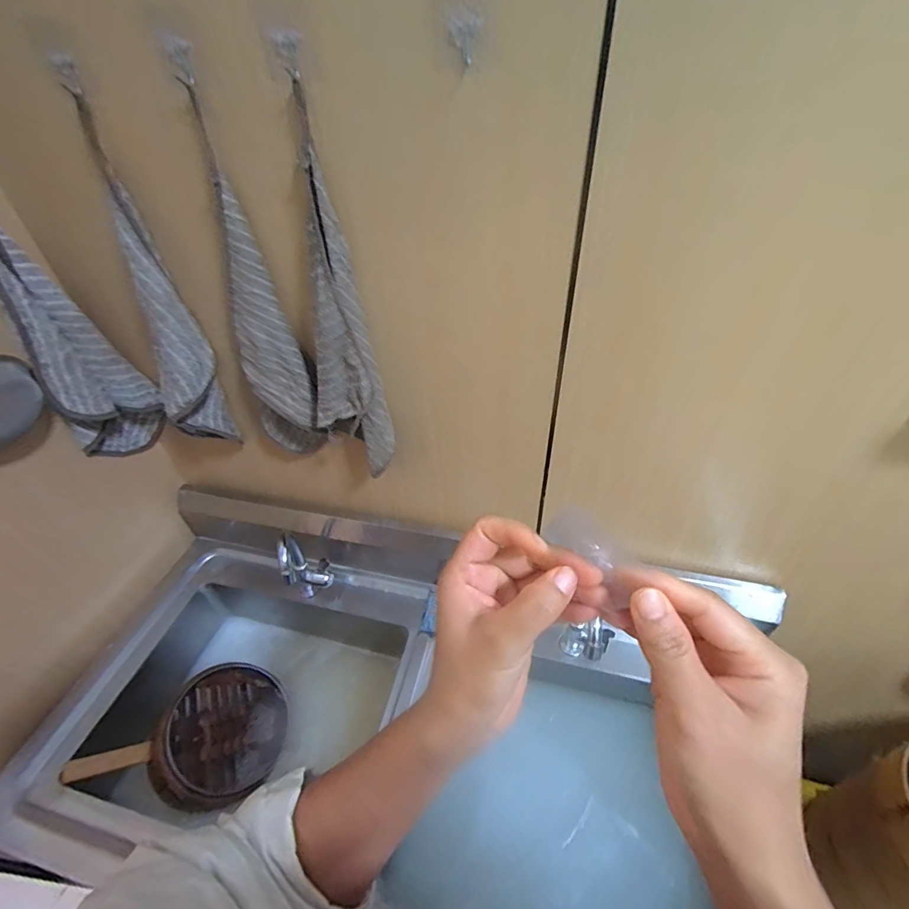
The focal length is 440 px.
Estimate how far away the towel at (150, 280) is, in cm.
54.5
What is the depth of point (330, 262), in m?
0.459
